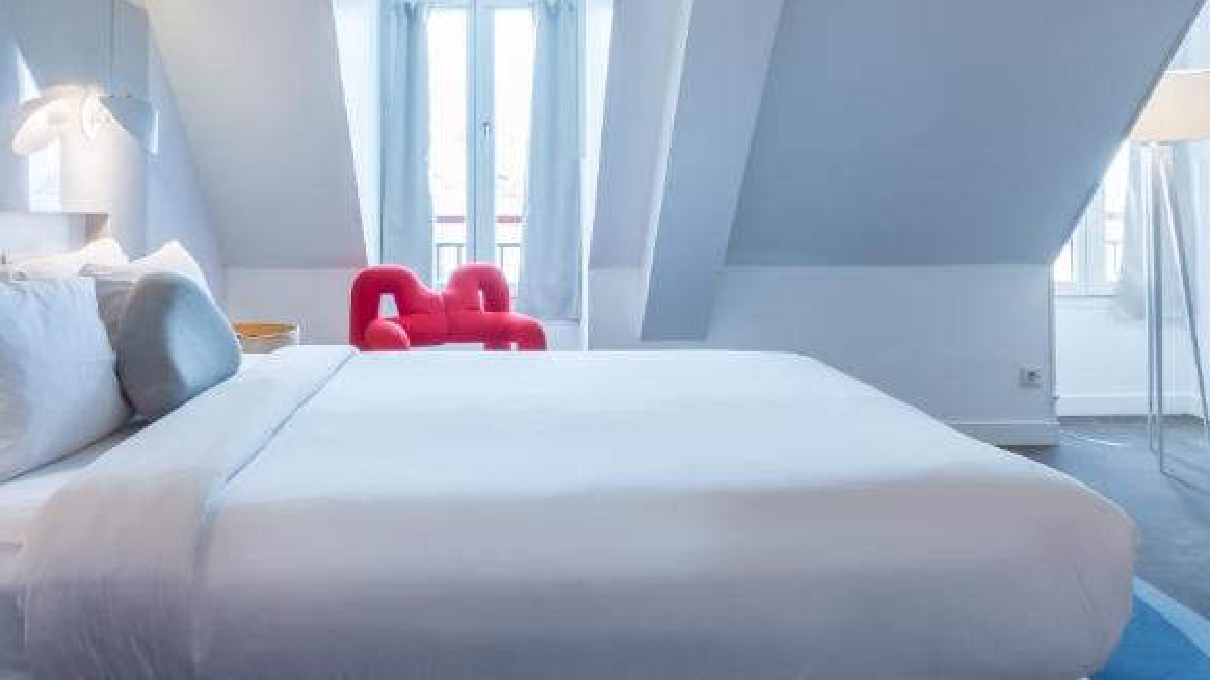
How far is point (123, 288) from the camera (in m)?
2.59
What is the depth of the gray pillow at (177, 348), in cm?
234.8
